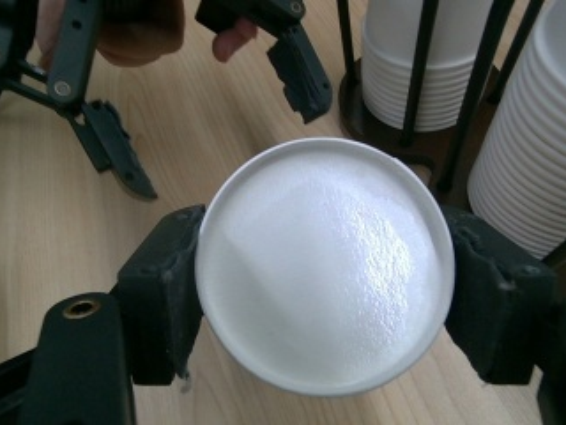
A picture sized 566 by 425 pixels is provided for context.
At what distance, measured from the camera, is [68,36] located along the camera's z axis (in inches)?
5.60

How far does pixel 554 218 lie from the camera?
15.7 centimetres

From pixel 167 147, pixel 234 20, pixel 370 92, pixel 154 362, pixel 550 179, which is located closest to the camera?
pixel 154 362

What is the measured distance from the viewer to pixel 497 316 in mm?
71

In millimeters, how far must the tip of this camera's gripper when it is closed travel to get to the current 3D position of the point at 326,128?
167

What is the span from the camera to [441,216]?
3.23 inches

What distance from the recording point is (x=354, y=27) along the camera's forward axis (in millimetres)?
316

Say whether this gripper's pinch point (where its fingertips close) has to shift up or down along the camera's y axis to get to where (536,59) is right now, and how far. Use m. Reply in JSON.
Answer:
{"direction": "up", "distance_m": 0.061}

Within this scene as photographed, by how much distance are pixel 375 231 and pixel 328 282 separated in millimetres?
15

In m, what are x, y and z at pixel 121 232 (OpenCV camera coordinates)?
(-0.106, 0.013, 0.251)

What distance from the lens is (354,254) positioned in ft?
0.27

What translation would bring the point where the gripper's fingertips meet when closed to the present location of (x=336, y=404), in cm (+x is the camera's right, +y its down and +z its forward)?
(1.6, 8.2, 6.8)

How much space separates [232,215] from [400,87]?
0.16 meters

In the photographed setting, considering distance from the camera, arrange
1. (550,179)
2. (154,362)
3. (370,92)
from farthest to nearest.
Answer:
(370,92), (550,179), (154,362)

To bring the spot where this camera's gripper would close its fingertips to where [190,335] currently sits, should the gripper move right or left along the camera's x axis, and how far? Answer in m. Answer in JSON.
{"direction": "left", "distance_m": 0.029}

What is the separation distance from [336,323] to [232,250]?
0.03m

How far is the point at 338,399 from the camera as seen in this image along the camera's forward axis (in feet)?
0.59

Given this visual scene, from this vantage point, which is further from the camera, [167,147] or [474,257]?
[167,147]

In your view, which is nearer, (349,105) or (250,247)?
(250,247)

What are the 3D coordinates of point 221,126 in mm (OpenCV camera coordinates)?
(-45, -63, 283)

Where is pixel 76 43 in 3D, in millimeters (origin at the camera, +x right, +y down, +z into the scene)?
(-76, -62, 141)

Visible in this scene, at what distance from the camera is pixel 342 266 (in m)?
0.08

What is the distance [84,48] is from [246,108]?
154mm

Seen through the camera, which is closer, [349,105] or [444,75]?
[444,75]

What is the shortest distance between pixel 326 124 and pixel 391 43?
80mm

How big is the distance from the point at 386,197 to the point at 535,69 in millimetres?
91

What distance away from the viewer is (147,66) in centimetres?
33.5
